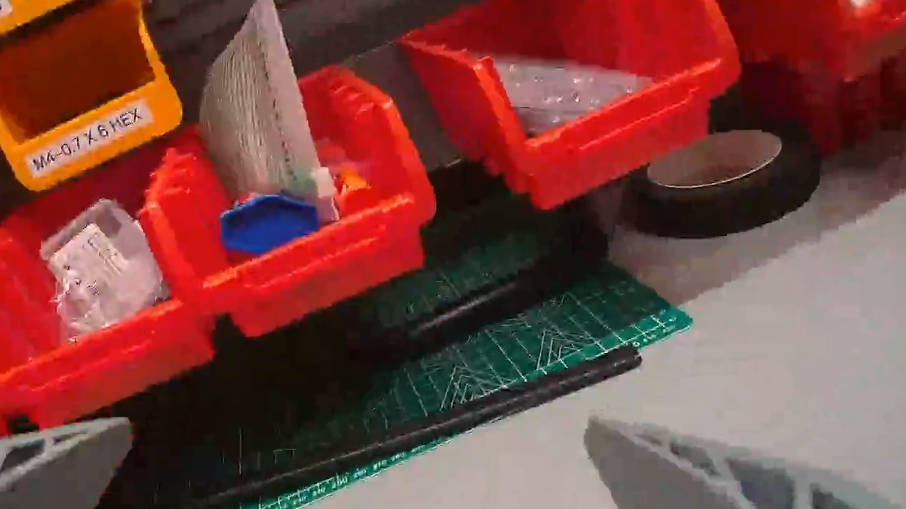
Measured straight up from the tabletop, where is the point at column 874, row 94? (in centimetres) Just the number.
2.9

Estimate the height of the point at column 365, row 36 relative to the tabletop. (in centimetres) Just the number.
16.3

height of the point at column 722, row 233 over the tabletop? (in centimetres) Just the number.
0.0

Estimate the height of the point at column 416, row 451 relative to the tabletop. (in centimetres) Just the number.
0.0

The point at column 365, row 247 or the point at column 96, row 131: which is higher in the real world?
point at column 96, row 131

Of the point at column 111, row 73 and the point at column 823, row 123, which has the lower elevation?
point at column 823, row 123

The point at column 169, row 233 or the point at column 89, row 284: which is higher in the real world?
point at column 169, row 233

